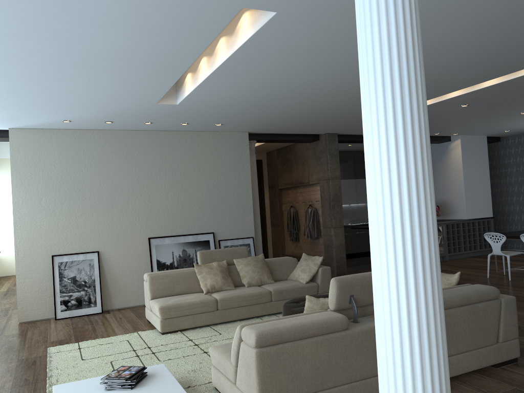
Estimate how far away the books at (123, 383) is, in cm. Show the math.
Edge pixels: (100, 383), (147, 372)
Real size ≈ 38.4 cm
Apparent size = √((147 - 100)² + (383 - 372)²) = 48 px
Focal length ≈ 450 px
Depth = focal length · real size / apparent size = 450 · 38.4 / 48 = 360.0 cm
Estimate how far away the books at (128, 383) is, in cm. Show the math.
Edge pixels: (104, 385), (147, 374)
Real size ≈ 35.3 cm
Apparent size = √((147 - 104)² + (385 - 374)²) = 44 px
Depth = focal length · real size / apparent size = 450 · 35.3 / 44 = 361.0 cm
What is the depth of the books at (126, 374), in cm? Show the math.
Edge pixels: (101, 380), (146, 367)
Real size ≈ 37.4 cm
Apparent size = √((146 - 101)² + (380 - 367)²) = 47 px
Depth = focal length · real size / apparent size = 450 · 37.4 / 47 = 358.1 cm
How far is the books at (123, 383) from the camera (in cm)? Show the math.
Edge pixels: (100, 384), (147, 373)
Real size ≈ 38.7 cm
Apparent size = √((147 - 100)² + (384 - 373)²) = 48 px
Depth = focal length · real size / apparent size = 450 · 38.7 / 48 = 362.8 cm
